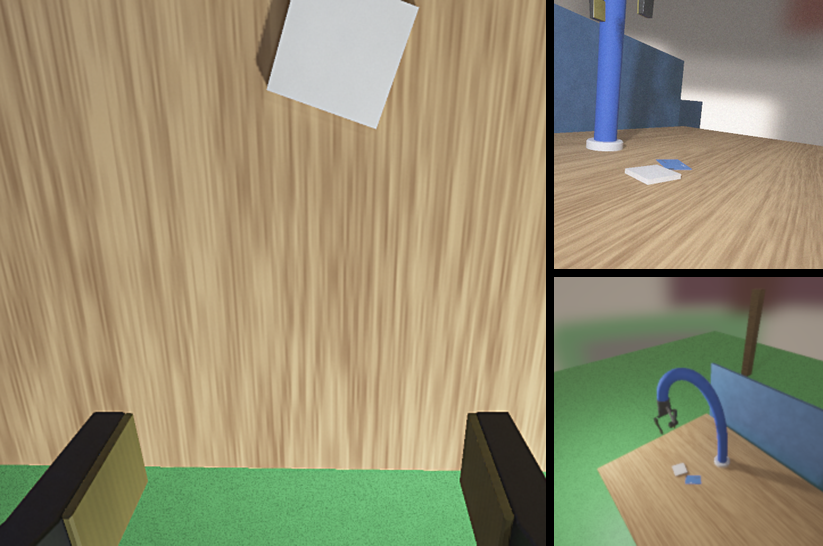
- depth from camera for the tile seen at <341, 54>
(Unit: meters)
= 0.282
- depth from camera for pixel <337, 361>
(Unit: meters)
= 0.361
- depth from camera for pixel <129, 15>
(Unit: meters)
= 0.301
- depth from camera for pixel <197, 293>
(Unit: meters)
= 0.357
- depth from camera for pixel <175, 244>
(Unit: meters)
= 0.346
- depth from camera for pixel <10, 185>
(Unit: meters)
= 0.348
